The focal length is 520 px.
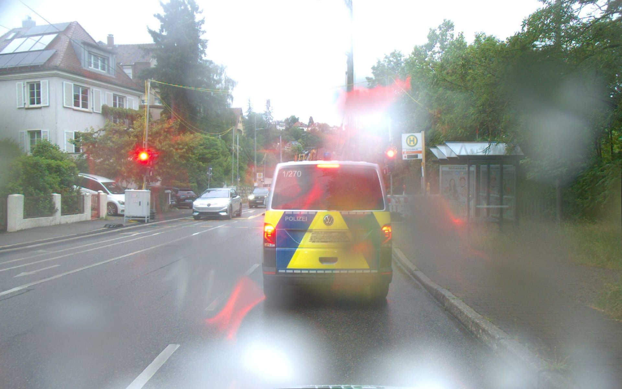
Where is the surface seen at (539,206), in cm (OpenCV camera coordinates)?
(977, 62, 2282)

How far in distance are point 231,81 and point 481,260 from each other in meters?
56.8

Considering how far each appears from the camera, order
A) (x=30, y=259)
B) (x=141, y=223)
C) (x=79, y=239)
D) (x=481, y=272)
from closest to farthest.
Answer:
(x=481, y=272)
(x=30, y=259)
(x=79, y=239)
(x=141, y=223)

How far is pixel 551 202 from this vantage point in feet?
74.5

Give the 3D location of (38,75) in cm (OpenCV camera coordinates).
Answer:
(-1786, -710, 3361)

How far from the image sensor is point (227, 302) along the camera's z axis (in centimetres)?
732

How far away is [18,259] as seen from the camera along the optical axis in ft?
37.6

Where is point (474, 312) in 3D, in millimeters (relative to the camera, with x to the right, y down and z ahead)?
(1890, 1383, 6248)

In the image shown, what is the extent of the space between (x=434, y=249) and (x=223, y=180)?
34.0 meters

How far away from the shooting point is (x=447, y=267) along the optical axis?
10.0 metres

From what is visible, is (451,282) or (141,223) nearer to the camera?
(451,282)

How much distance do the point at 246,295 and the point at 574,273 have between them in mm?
5802

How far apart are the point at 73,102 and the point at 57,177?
16.4 meters

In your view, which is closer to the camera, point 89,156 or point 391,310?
point 391,310

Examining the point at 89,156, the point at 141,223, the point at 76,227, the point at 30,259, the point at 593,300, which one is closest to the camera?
the point at 593,300

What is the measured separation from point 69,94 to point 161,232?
2114 centimetres

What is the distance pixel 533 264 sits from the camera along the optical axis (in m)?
10.3

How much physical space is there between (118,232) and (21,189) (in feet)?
11.0

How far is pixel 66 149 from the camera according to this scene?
34.2 metres

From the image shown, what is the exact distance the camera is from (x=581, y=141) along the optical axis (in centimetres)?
1818

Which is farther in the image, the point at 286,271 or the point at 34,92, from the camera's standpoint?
the point at 34,92

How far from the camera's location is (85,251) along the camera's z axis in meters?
12.6

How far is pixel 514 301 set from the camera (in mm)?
6752
